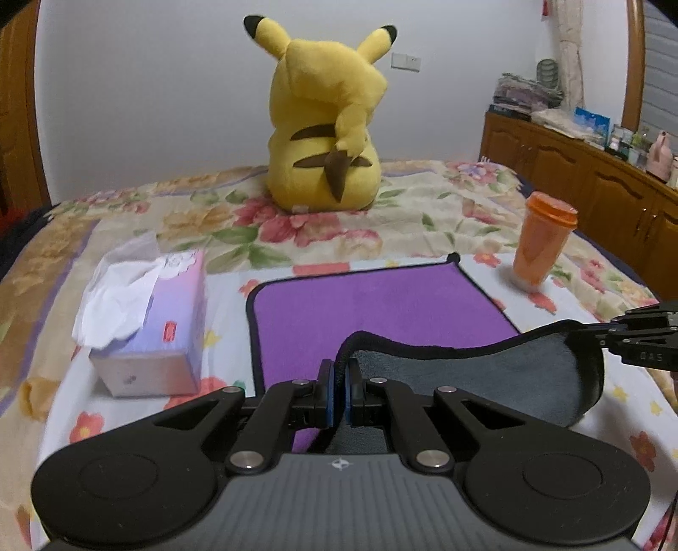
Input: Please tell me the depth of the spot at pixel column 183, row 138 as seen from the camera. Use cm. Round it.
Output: approximately 125 centimetres
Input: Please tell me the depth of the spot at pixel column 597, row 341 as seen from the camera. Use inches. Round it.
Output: approximately 8 inches
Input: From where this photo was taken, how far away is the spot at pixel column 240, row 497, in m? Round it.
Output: approximately 0.05 metres
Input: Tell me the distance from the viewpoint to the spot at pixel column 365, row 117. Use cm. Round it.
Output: approximately 51 centimetres
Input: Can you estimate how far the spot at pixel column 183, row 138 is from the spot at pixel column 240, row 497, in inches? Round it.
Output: approximately 64 inches
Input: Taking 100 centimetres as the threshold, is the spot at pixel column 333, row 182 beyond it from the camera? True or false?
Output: false
